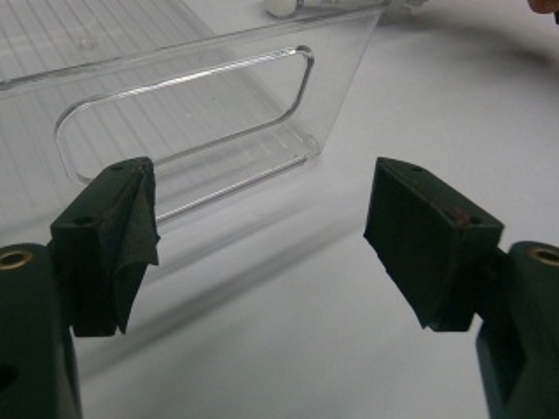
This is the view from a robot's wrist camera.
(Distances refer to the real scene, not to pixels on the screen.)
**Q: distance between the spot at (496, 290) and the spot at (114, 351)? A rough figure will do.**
Best guess: 4 inches.

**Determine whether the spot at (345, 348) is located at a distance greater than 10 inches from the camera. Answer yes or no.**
No

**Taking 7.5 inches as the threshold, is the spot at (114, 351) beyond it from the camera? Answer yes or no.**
No

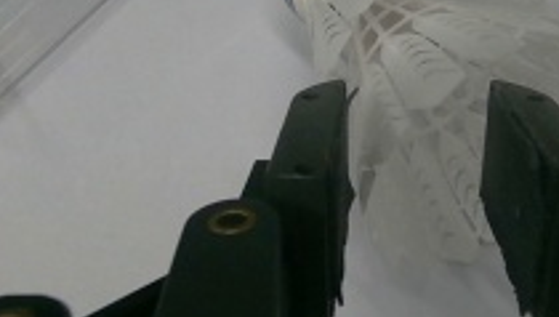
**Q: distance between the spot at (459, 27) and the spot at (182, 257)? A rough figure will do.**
Best guess: 3 inches.

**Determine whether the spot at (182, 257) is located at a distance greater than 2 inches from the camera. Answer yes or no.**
Yes

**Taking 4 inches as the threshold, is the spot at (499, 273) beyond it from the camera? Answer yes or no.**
Yes

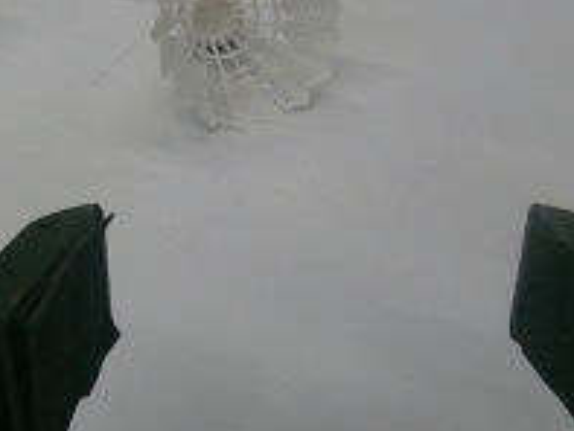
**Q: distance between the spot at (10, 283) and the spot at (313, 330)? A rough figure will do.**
Best guess: 4 inches.

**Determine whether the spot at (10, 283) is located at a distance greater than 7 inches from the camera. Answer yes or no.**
No

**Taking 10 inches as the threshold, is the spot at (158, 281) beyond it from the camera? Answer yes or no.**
No

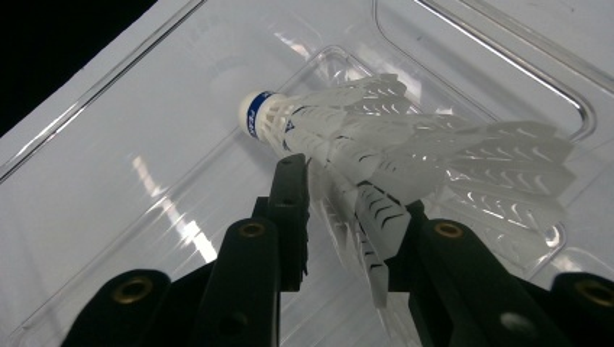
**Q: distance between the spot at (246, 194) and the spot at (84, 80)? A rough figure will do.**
Best guess: 6 inches.

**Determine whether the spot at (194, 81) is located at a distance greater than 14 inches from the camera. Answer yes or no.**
No

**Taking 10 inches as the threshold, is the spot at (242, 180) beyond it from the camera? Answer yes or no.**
No

